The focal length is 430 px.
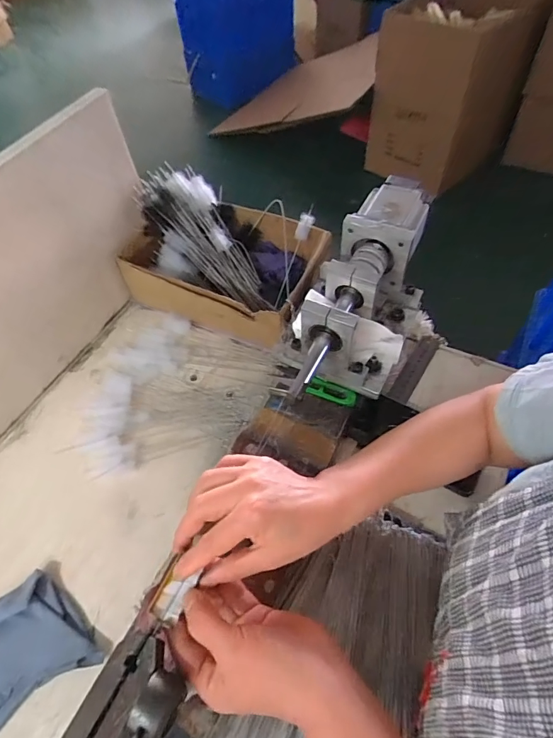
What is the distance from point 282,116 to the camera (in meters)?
2.051

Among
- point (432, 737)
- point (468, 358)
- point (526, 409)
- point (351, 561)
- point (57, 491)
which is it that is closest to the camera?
point (432, 737)

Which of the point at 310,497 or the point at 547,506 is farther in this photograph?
the point at 310,497

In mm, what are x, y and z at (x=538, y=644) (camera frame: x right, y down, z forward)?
(140, 147, 228)

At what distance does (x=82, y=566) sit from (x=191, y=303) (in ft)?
1.188

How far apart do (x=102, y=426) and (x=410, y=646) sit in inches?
17.07

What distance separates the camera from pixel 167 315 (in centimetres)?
68.5

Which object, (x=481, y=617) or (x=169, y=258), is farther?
(x=169, y=258)

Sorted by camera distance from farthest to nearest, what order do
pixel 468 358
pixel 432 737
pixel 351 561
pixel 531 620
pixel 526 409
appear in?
pixel 468 358, pixel 351 561, pixel 526 409, pixel 432 737, pixel 531 620

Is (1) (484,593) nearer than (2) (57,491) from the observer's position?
Yes

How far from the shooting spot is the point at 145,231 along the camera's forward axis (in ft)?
2.223

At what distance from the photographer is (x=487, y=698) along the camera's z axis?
24.3 cm

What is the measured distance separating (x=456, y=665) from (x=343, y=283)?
366mm

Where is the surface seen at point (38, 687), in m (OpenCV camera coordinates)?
(-0.233, 0.312, 0.420)

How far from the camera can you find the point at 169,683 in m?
0.295

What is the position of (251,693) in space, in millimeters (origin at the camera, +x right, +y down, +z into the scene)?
(-16, 212, 280)

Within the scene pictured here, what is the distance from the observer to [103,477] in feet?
1.744

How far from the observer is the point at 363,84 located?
1.879 m

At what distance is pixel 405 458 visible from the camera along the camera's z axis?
1.207 ft

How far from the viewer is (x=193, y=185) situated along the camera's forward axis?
672 mm

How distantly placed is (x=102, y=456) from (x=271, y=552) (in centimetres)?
30.7

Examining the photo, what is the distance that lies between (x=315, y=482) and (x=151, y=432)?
294mm

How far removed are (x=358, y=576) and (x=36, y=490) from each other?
395 mm
